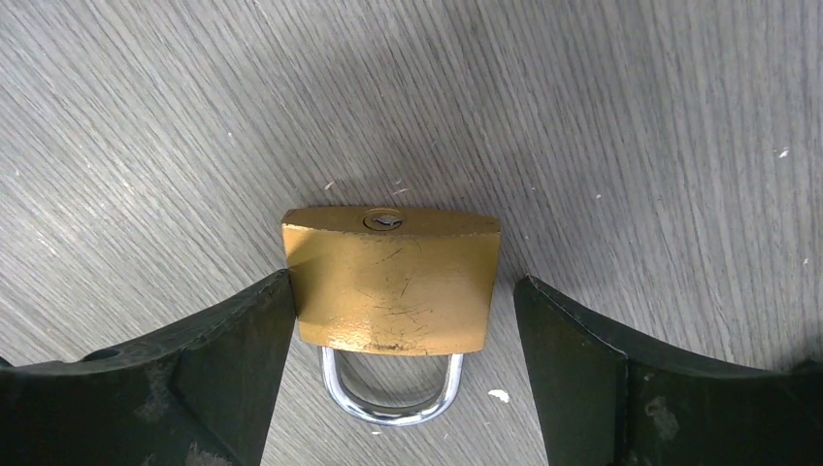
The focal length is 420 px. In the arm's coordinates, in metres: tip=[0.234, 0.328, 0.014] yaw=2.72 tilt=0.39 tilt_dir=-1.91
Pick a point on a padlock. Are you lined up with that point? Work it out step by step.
Padlock: pixel (392, 267)
Where the gripper would land: (405, 281)
Gap right in the picture: about -0.003 m
Gap up in the picture: about 0.017 m
Picture right, in the arm's axes = (cos(yaw), sin(yaw)) = (cos(2.72), sin(2.72)) = (-0.912, 0.409)
Picture up, in the arm's axes = (-sin(yaw), cos(yaw)) = (-0.409, -0.912)
Move = gap right * picture right + gap up * picture up = -0.003 * (-0.912, 0.409) + 0.017 * (-0.409, -0.912) = (-0.004, -0.017) m
Target = tip + move = (0.234, 0.328) + (-0.004, -0.017) = (0.230, 0.311) m
Distance to move = sqrt((-0.004)^2 + (-0.017)^2) = 0.017 m
Lined up (within 0.02 m)? 0.017 < 0.02, so yes
